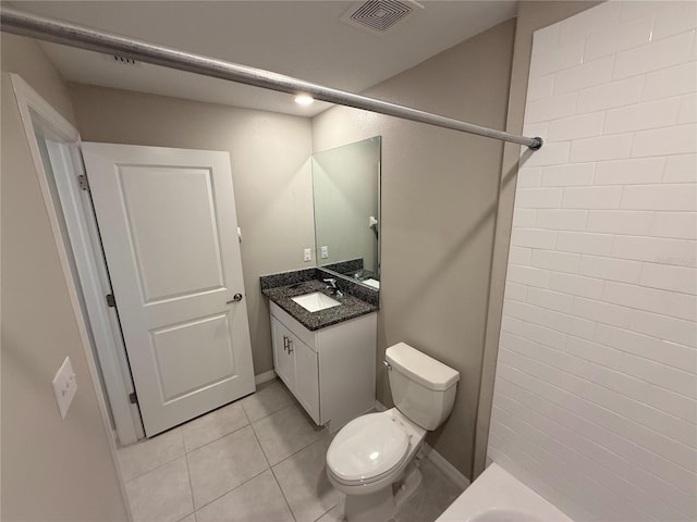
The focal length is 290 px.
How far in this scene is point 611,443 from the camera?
985mm

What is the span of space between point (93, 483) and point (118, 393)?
109cm

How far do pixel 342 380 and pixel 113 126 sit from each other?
209cm

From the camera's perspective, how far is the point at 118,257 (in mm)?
1697

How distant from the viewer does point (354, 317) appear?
188cm

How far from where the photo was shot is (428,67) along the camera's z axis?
142 centimetres

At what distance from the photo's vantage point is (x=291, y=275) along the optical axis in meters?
2.49

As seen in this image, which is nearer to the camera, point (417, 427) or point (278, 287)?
point (417, 427)

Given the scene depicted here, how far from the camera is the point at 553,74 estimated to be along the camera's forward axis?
99cm

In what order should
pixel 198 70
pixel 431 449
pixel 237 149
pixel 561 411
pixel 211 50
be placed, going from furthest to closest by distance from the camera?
pixel 237 149
pixel 431 449
pixel 211 50
pixel 561 411
pixel 198 70

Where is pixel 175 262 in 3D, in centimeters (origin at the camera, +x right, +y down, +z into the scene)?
(-112, 1, 188)

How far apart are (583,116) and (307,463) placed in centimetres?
214

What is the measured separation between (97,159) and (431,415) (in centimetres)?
223

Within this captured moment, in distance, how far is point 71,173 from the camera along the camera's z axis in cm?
156

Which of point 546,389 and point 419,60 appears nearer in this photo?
point 546,389

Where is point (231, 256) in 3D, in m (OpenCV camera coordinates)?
(-0.83, -0.03, 2.06)

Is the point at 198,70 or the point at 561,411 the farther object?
the point at 561,411

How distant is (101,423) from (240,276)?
1135 millimetres

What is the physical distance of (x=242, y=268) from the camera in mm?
2199

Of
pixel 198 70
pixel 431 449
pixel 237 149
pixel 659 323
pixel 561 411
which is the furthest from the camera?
pixel 237 149

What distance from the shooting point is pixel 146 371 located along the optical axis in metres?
1.89

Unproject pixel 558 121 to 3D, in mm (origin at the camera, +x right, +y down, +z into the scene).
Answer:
(721, -481, 998)

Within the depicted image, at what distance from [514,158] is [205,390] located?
2391mm
